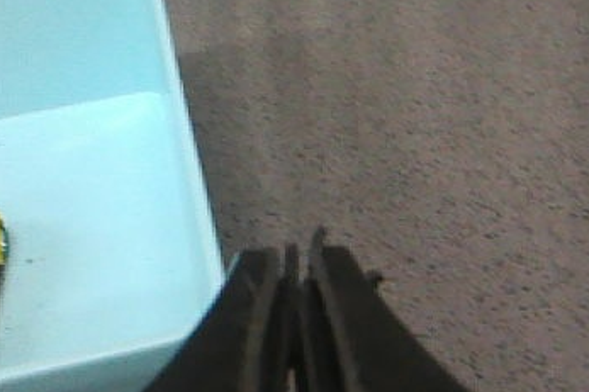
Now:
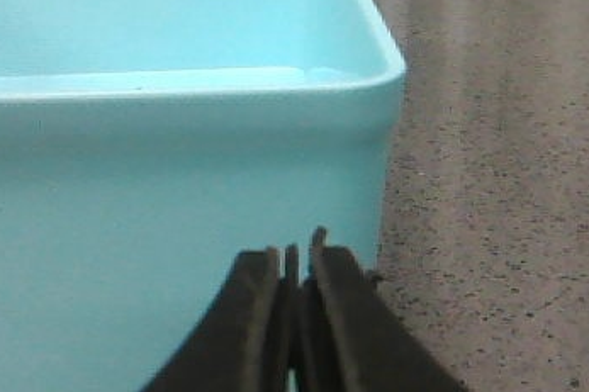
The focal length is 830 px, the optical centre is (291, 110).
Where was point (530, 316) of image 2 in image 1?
hidden
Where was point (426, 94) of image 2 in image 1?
[284, 107]
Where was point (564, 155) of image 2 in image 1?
[412, 172]
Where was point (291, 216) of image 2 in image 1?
out of view
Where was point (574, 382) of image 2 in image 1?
out of view
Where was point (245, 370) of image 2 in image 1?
on the gripper
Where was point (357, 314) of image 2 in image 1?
on the gripper
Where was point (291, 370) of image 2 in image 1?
on the gripper
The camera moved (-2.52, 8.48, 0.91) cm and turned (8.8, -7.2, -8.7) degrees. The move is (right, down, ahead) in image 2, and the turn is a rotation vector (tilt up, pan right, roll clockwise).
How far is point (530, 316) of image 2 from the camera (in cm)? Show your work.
Same point in image 1: hidden, so can't triangulate
Estimated depth ≈ 26.9 cm
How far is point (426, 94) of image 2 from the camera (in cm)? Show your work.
Same point in image 1: (284, 107)
Lens distortion: small
Corrected for the turn = (284, 107) rotated by (-8.8, 7.2, 8.7) degrees = (380, 242)
Disparity in y = 242 - 94 = 148 px
Pixels from centre = 242 - 110 = 132 px
Depth = (focal length · move down - pixels from centre · move ahead) / disparity = (830 · 8.48 - 132 · 0.91) / 148 = (7038.4 - 120.12) / 148 = 6918.28 / 148 = 46.7 cm
